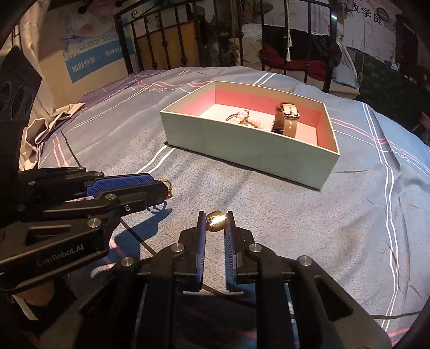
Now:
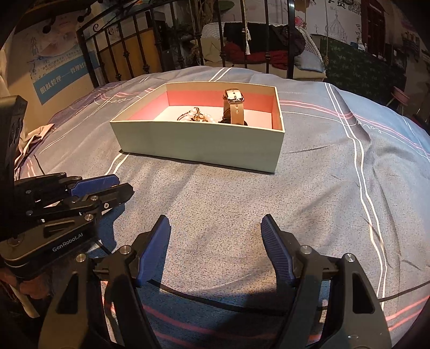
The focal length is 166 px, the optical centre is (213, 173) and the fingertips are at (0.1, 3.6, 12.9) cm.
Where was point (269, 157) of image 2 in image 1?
[320, 175]
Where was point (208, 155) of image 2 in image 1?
[261, 163]
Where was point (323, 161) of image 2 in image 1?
[361, 185]
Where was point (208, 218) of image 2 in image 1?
[261, 227]
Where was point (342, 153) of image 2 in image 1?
[377, 179]
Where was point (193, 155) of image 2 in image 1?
[246, 160]
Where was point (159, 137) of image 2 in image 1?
[211, 136]
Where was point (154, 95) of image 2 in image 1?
[203, 92]
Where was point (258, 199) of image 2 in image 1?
[307, 213]
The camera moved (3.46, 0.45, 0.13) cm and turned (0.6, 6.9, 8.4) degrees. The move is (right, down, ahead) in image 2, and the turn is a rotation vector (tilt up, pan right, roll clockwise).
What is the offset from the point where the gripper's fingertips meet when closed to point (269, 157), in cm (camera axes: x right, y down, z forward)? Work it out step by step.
Match in image 1: (320, 175)
Lens distortion: too large to triangulate
Depth ~ 14.9 cm
Right of the camera ~ 5.2 cm
Down from the camera ~ -1.5 cm
From the fingertips = (right, down, depth) - fingertips = (5.2, -1.5, 14.9) - (0.1, 3.6, 12.9) = (5.1, -5.1, 2.0) cm
Between the fingers? no
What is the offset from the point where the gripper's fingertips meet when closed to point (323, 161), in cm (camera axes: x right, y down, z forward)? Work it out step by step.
Match in image 1: (361, 185)
Lens distortion: too large to triangulate
Depth ~ 15.9 cm
Right of the camera ~ 12.5 cm
Down from the camera ~ -1.4 cm
From the fingertips = (right, down, depth) - fingertips = (12.5, -1.4, 15.9) - (0.1, 3.6, 12.9) = (12.4, -5.0, 3.0) cm
Between the fingers? no
